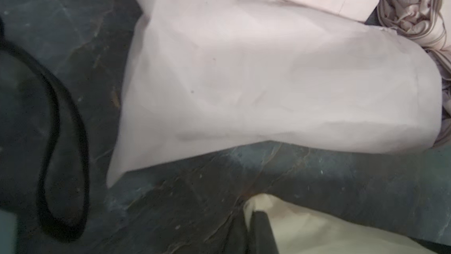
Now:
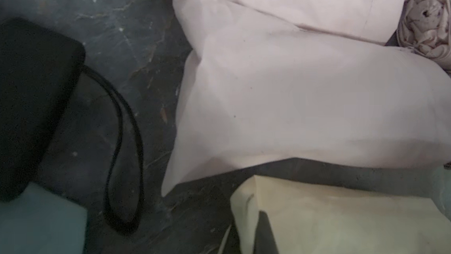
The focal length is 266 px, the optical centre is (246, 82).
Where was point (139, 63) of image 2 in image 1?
[82, 38]
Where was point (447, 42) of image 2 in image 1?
[429, 17]
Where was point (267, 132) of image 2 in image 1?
[234, 117]
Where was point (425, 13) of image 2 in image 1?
out of view
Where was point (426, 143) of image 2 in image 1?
[407, 124]
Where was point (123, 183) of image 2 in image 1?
[65, 181]
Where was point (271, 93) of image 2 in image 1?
[239, 71]
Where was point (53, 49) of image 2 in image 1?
out of view
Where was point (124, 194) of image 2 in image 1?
[66, 194]
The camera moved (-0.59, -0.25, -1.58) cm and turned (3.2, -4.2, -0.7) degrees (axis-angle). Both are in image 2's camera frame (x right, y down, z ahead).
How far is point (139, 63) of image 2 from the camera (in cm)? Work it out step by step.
In image 1: (82, 38)
Lens distortion: small
Without the rotation = (82, 38) rotated by (-3.2, 4.2, 0.7) degrees = (109, 53)
Shift in x = 109 − 139 = -30 px
Pixels from centre = 109 − 246 = -137 px
Depth = (focal length × move right − pixels from centre × move ahead) / shift = (266 × (-0.59) − (-137) × (-1.58)) / (-30) = (-156.94 − 216.46) / (-30) = -373.4 / (-30) = 12.4 cm
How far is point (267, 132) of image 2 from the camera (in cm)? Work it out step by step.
In image 1: (234, 117)
Lens distortion: small
Without the rotation = (234, 117) rotated by (-3.2, 4.2, 0.7) degrees = (253, 132)
Shift in x = 253 − 267 = -14 px
Pixels from centre = 253 − 246 = 7 px
Depth = (focal length × move right − pixels from centre × move ahead) / shift = (266 × (-0.59) − 7 × (-1.58)) / (-14) = (-156.94 − (-11.06)) / (-14) = -145.88 / (-14) = 10.4 cm
